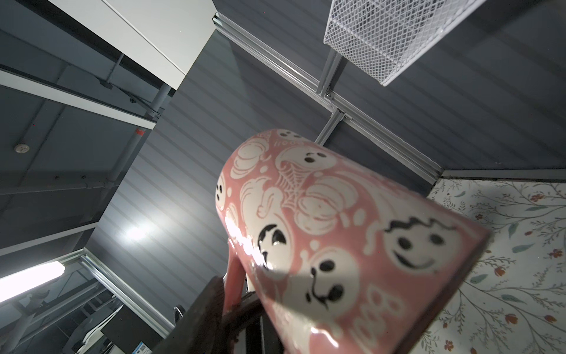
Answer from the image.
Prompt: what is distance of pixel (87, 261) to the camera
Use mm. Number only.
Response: 801

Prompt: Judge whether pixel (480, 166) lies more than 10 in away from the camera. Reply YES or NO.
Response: YES

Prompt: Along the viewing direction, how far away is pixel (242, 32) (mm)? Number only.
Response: 709

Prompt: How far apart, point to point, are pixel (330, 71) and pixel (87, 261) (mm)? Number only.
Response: 1116

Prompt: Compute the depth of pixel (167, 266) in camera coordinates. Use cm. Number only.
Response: 79

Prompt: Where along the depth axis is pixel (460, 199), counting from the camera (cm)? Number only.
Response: 50

